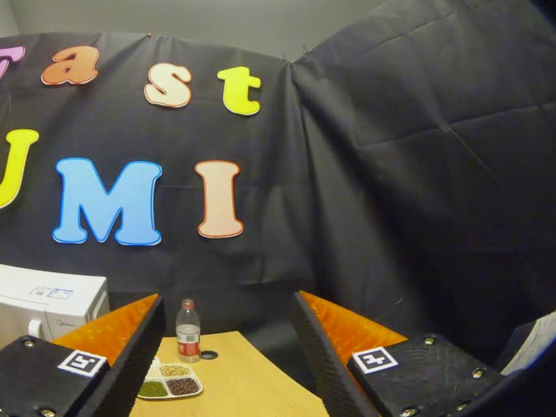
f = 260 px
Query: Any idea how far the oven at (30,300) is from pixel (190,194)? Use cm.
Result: about 61 cm
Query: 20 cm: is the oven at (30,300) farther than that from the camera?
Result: yes
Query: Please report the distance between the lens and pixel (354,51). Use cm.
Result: about 76 cm
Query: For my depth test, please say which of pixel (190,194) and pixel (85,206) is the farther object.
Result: pixel (190,194)
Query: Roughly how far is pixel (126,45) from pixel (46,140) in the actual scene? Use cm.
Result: about 56 cm
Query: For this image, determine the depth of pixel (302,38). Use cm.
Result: about 138 cm
